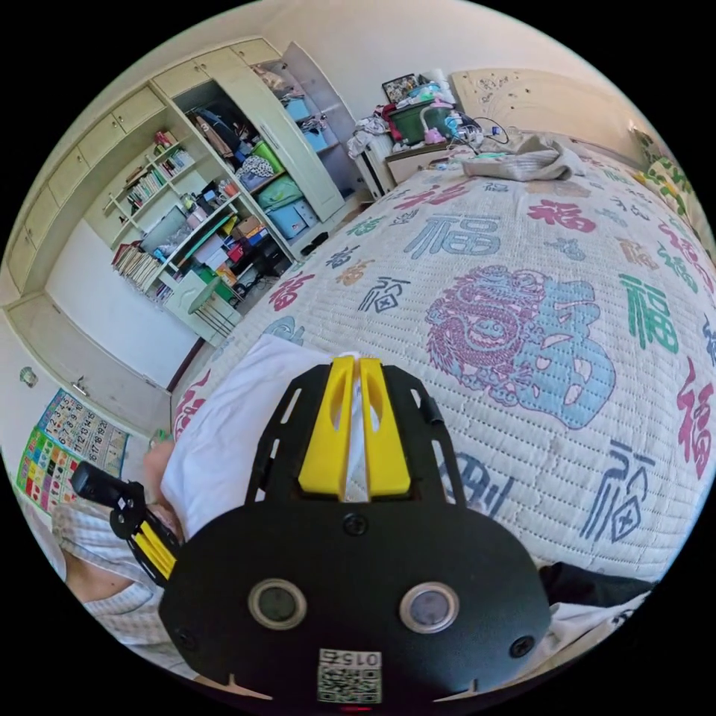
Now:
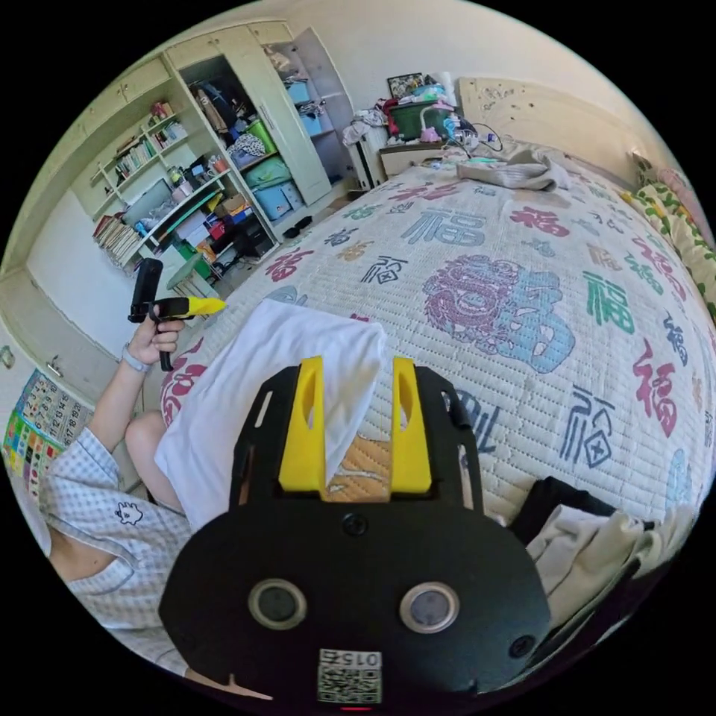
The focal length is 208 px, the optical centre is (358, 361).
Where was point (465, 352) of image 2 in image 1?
[476, 403]
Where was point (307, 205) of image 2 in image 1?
[322, 221]
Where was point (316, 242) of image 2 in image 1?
[318, 264]
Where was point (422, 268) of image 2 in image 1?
[426, 289]
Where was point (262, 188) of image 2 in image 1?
[275, 208]
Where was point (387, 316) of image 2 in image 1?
[383, 355]
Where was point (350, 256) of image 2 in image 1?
[349, 279]
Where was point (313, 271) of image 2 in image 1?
[312, 298]
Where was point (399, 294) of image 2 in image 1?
[398, 326]
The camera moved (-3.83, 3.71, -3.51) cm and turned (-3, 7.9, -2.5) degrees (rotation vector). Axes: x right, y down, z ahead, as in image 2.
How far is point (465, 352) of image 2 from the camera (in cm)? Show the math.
Same point in image 1: (476, 403)
Lens distortion: too large to triangulate
Estimated depth ≈ 19.2 cm
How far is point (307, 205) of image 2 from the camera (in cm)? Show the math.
Same point in image 1: (322, 221)
Lens distortion: too large to triangulate
Estimated depth ≈ 177.1 cm
